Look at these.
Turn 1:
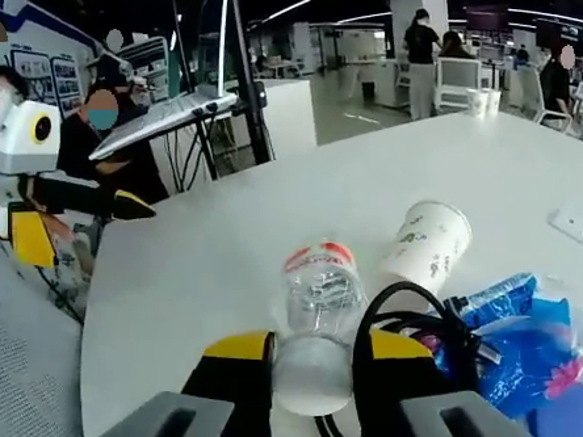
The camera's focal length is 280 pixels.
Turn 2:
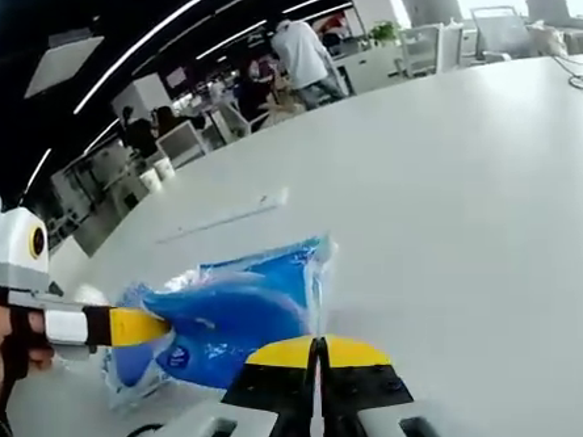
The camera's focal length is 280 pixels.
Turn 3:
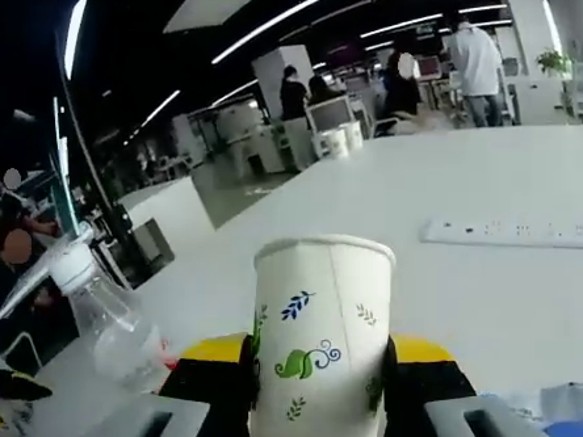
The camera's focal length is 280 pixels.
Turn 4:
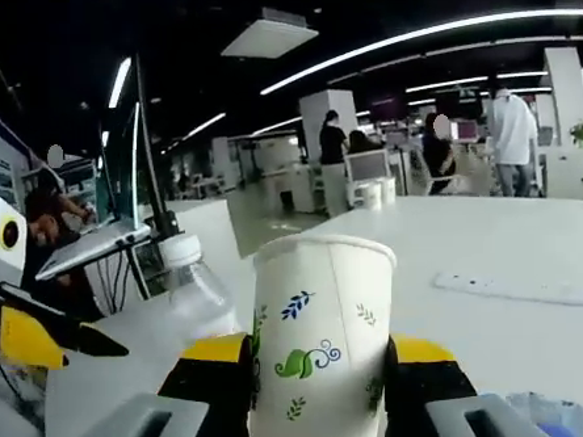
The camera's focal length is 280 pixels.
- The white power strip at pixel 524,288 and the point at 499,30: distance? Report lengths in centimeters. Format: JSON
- {"answer_cm": 490.3}
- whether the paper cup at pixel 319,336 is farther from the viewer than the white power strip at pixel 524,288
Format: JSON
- {"answer": false}
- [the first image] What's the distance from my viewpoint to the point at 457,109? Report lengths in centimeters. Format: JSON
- {"answer_cm": 212.6}
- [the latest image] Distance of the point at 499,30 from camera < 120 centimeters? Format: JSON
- {"answer": false}
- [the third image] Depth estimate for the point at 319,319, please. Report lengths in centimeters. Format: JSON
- {"answer_cm": 8.9}
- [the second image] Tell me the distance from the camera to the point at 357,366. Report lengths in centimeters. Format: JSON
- {"answer_cm": 7.8}
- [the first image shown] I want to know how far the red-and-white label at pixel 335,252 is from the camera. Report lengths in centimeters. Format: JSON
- {"answer_cm": 17.2}
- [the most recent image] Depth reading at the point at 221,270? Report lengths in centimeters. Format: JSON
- {"answer_cm": 61.9}
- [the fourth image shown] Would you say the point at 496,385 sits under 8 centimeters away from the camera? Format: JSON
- {"answer": false}
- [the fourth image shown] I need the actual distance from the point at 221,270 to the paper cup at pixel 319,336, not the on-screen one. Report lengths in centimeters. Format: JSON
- {"answer_cm": 56.4}
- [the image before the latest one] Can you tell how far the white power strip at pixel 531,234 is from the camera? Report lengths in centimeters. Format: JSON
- {"answer_cm": 23.2}
